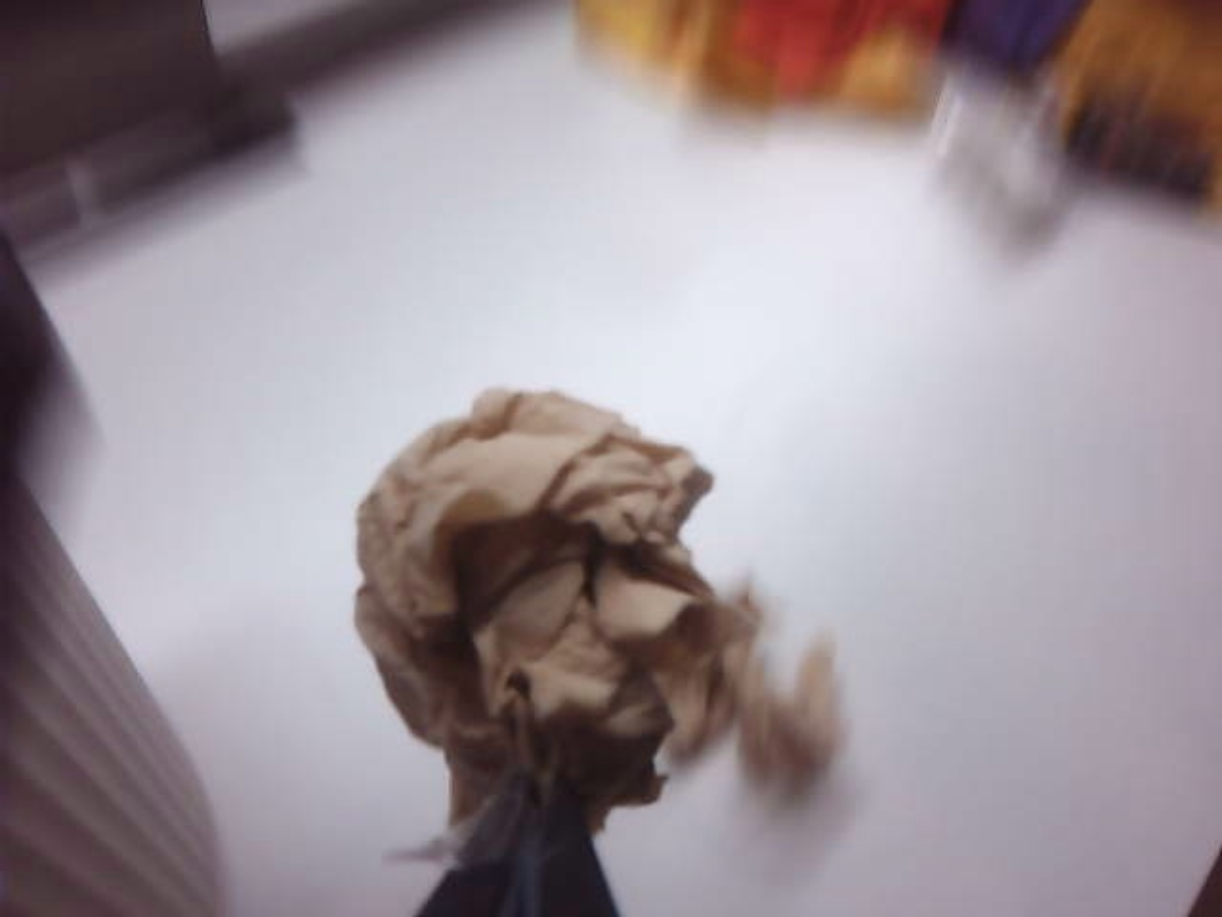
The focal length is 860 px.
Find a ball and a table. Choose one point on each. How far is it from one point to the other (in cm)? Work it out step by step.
Ball: at (535, 583), depth: about 9.8 cm
Table: at (917, 480), depth: about 42.2 cm
Offset in the image plane: about 15.2 cm
Depth offset = 42.2 - 9.8 = 32.4 cm
Straight-line distance = sqrt(offset in the image plane^2 + depth offset^2) = sqrt(15.2^2 + 32.4^2) = 35.8 cm
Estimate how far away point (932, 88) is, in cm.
58.8
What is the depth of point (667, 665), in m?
0.098
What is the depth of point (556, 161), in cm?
53.6
